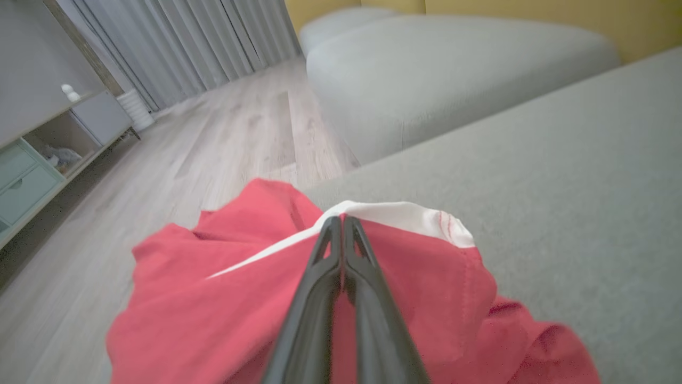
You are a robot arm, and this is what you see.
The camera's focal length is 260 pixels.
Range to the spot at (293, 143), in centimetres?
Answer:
133.3cm.
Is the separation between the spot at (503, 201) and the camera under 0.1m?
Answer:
No.
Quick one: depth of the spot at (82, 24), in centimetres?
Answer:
247.1cm.
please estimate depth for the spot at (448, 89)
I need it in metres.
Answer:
0.500m.
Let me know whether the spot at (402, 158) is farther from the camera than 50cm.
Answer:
No.
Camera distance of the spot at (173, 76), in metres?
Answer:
2.962m.
